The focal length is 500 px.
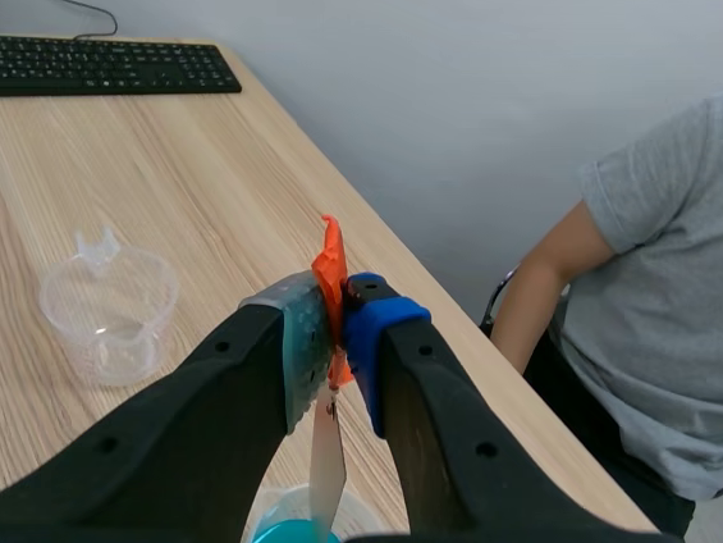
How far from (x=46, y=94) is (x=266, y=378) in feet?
2.339

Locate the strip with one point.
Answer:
[325, 470]

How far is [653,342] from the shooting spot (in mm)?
693

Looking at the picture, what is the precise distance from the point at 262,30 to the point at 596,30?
550 millimetres

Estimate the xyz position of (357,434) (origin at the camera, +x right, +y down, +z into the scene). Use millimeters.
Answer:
(-3, 150, 459)

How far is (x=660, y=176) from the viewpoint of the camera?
667 mm

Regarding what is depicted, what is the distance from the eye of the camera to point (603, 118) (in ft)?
2.894

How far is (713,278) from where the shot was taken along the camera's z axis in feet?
2.099

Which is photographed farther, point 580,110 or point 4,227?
point 580,110

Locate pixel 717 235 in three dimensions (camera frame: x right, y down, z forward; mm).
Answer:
(466, -48, 628)

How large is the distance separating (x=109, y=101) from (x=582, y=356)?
772 millimetres

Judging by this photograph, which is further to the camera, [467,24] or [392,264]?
[467,24]

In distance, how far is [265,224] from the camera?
24.05 inches

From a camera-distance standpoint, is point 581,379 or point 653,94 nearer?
point 581,379

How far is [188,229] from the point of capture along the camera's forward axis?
1.868 ft

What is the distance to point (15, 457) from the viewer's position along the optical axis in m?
0.369

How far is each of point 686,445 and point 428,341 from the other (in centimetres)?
78.4

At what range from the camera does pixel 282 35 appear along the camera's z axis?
0.859 metres
